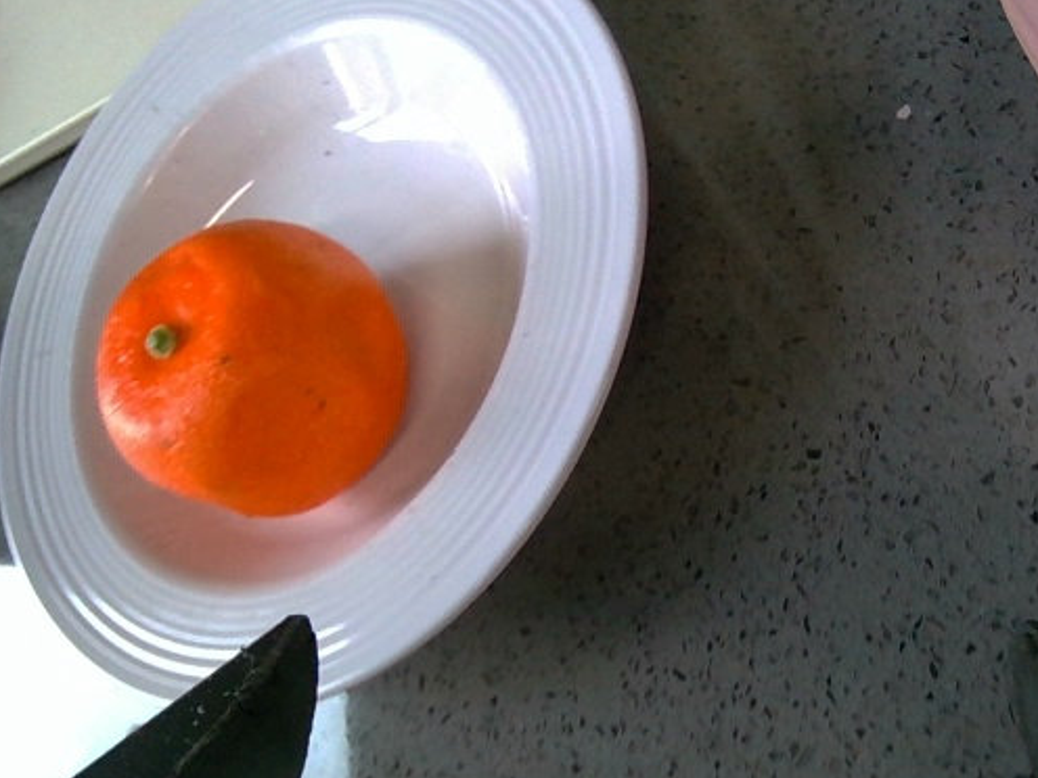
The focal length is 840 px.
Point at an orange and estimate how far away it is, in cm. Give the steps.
Pixel: (252, 354)
Endpoints: (105, 320), (402, 408)
Apparent span = √((402 − 105)² + (408 − 320)²) = 310 px
True span ≈ 7.3 cm
Depth = focal length × true span ÷ apparent span = 840 × 7.3 ÷ 310 = 19.8 cm
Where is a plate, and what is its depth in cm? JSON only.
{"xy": [419, 103], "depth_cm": 23.2}
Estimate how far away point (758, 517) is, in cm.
18.2
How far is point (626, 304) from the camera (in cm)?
16.8
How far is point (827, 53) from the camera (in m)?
0.200
